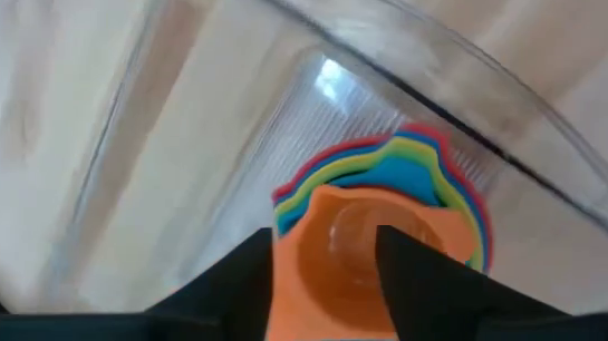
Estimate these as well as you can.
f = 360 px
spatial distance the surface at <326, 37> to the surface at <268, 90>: 45 millimeters
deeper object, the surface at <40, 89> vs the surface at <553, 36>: The surface at <40, 89>
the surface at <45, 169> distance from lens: 295 millimeters
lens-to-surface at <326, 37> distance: 197 millimeters
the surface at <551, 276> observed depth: 184 millimeters
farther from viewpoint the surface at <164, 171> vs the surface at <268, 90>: The surface at <164, 171>
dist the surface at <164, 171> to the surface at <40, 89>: 129 millimeters
